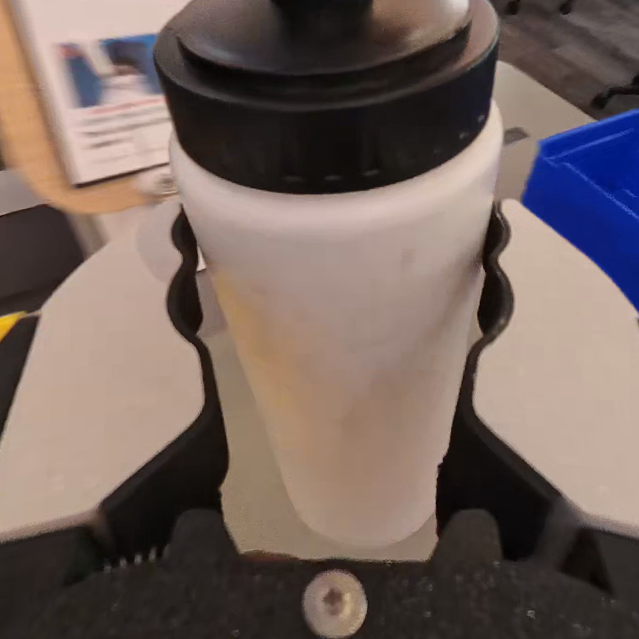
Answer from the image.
Query: which one is more distant the spot at (428, 46) or the spot at (372, 458)
[a] the spot at (372, 458)
[b] the spot at (428, 46)
Result: a
Query: Depth of the spot at (592, 129) from the viewer?
[a] 8.1 inches
[b] 19.8 inches
[c] 12.7 inches
Result: b
Query: Please verify whether the lens is less than 8 inches from the spot at (419, 294).
[a] Yes
[b] No
Result: a
Query: Could you estimate how far the spot at (147, 368) is from the camera?
[a] 0.4 inches
[b] 0.8 inches
[c] 3.2 inches
[d] 1.6 inches
Result: c
Query: Depth to the spot at (399, 395), please.
[a] 2.5 inches
[b] 7.6 inches
[c] 3.6 inches
[d] 5.2 inches
Result: d
Query: Estimate depth: the spot at (158, 340).
[a] 3.4 inches
[b] 6.8 inches
Result: a
